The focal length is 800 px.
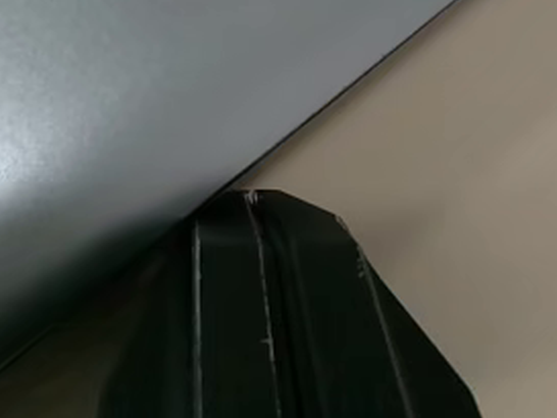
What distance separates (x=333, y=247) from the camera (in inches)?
3.00

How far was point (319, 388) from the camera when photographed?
6.5 cm

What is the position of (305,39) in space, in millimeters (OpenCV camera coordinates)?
(3, -20, 93)

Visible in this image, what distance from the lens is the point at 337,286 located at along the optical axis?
0.240 feet

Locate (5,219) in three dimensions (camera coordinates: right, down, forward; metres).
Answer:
(-0.028, 0.001, 0.081)

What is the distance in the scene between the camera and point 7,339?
0.082m

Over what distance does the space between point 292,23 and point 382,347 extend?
40 millimetres

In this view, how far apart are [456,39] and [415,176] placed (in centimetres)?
1.8

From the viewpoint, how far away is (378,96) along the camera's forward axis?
0.101 meters

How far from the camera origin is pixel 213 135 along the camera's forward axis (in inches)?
3.53

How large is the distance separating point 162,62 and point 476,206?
48 millimetres

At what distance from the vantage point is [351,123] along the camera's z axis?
9.9 centimetres

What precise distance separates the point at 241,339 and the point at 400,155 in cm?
4.3

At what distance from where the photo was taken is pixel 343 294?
7.2 cm

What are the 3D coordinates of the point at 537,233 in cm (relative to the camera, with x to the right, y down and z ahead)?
(3.5, 0.3, 11.4)

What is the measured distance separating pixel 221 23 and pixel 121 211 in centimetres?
2.3

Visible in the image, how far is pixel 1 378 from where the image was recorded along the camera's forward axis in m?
0.084
